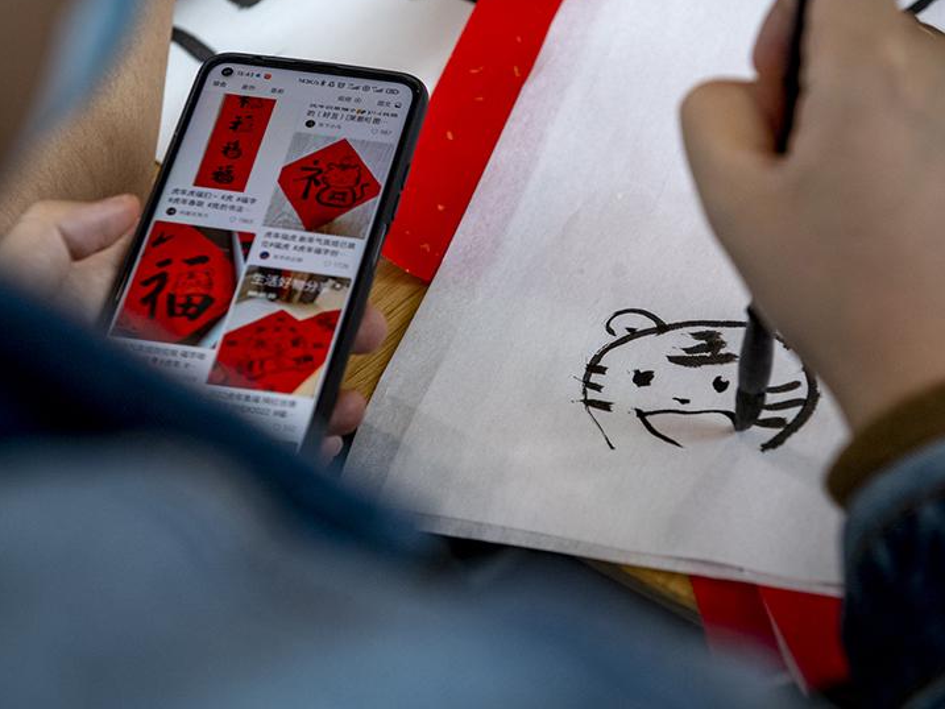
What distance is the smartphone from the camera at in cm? That's 59.2 cm.
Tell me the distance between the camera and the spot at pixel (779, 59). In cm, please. That's 51.1 cm.
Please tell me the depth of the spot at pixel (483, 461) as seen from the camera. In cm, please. The spot at pixel (483, 461) sits about 57.7 cm away.
